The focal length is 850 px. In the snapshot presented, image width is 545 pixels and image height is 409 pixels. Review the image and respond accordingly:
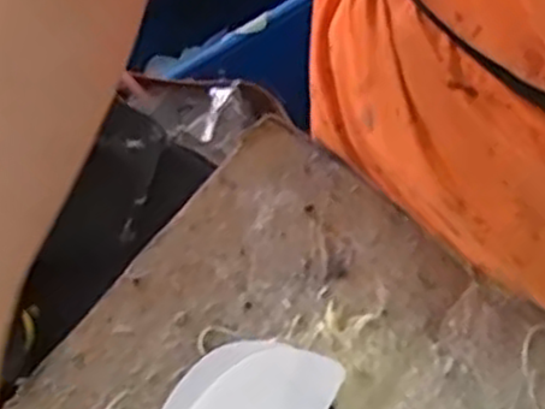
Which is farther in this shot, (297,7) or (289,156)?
(297,7)

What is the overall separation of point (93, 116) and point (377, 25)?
15.0cm

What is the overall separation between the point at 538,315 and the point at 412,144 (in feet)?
0.54

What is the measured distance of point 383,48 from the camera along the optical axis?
42.2 cm

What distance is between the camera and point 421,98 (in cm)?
40.6

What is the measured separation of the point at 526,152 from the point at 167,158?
0.27 metres

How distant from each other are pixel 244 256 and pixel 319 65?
0.13 metres

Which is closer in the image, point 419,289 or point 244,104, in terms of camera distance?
point 419,289

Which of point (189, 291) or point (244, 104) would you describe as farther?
point (244, 104)

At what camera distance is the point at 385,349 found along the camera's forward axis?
20.19 inches

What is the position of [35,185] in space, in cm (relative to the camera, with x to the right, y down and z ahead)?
(-10.0, -0.8, 35.9)

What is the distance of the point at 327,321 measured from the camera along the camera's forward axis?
518mm

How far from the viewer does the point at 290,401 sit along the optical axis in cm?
49.4

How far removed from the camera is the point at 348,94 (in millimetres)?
470

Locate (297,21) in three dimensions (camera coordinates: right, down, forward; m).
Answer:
(0.028, -0.206, 0.972)

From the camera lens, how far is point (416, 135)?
41.5cm

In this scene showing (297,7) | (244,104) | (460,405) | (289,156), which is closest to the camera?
(460,405)

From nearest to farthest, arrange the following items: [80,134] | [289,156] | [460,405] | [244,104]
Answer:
[80,134]
[460,405]
[289,156]
[244,104]

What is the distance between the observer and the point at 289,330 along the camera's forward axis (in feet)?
1.69

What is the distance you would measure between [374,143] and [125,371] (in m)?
0.20

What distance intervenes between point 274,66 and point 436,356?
1.767ft

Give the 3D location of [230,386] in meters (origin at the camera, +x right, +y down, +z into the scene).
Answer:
(-0.025, 0.108, 0.497)

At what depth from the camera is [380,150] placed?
1.525 feet
